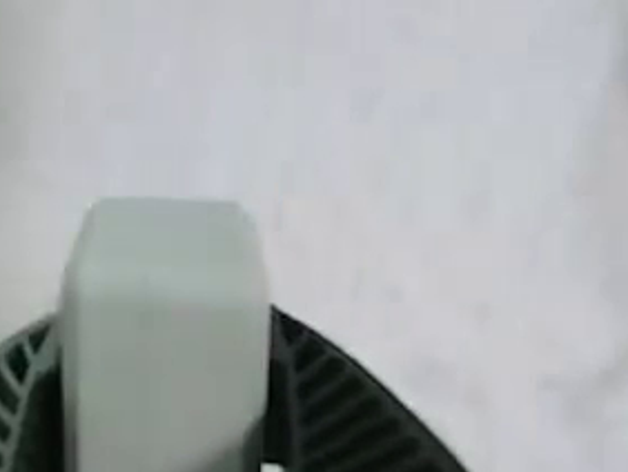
(1) Could you estimate how far the spot at pixel (519,221) is from the camera? Reply in plain English.
Solution: The distance between the lens and the spot at pixel (519,221) is 190 mm.
(2) What's the spatial distance between the spot at pixel (519,221) and the spot at pixel (568,219)? Reply in plain English.
Solution: As the crow flies, the spot at pixel (519,221) to the spot at pixel (568,219) is 8 mm.
(3) Is distance camera to the spot at pixel (568,219) smaller than 440 mm?
Solution: Yes.
(4) Estimate the distance from the camera to the spot at pixel (250,63). Reply in plain English.
Solution: Along the camera's viewing axis, the spot at pixel (250,63) is 173 mm out.
(5) What depth does the camera see the spot at pixel (237,426) at? Reply in plain English.
Solution: Measured from the camera, the spot at pixel (237,426) is 109 mm away.
(6) Find the depth of the spot at pixel (450,119). Reply in plain English.
Solution: The spot at pixel (450,119) appears at a camera distance of 181 mm.
